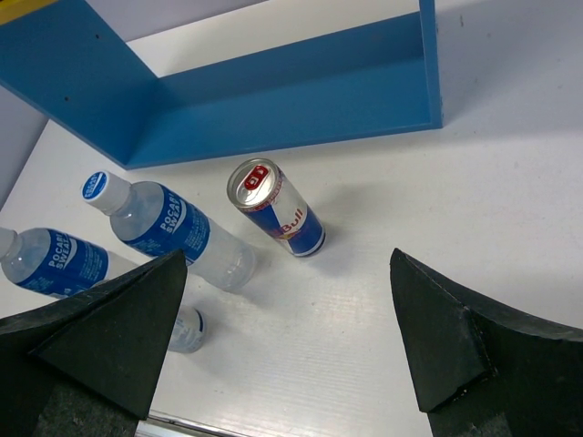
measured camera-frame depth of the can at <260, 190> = 31.1 cm
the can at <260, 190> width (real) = 4.9 cm
